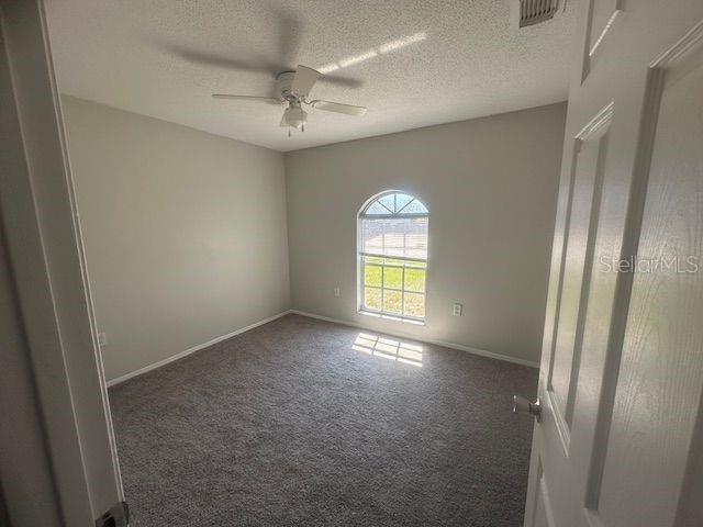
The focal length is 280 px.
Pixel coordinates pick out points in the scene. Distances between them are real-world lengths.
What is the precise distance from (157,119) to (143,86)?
2.59ft

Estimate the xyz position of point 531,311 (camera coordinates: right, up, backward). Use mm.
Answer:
(1779, -473, -2764)

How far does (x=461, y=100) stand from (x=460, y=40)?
2.86 ft

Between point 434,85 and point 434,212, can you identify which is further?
point 434,212

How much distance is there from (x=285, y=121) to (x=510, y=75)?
1621 millimetres

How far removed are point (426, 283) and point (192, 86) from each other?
2.84 m

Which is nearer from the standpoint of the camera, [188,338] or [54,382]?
[54,382]

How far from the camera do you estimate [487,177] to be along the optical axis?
281 cm

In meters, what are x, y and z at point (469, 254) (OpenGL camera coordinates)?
(1.27, 0.10, -3.00)

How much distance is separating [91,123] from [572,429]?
3.49 m

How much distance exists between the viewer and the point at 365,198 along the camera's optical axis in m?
3.53

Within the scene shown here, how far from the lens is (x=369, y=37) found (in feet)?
4.98

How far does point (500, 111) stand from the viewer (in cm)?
261

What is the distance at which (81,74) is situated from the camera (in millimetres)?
1859

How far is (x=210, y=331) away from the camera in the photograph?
11.1 ft

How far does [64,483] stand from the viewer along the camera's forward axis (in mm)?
431

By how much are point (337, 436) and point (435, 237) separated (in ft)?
7.22

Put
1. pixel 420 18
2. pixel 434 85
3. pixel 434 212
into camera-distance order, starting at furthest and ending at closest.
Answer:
1. pixel 434 212
2. pixel 434 85
3. pixel 420 18

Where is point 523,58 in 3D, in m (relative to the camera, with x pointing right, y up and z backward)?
(1.07, 1.27, -1.73)

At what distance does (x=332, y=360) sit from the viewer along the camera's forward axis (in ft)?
9.73

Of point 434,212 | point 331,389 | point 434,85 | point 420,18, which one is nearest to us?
point 420,18

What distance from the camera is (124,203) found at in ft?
8.38

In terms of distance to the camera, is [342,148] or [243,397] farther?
[342,148]
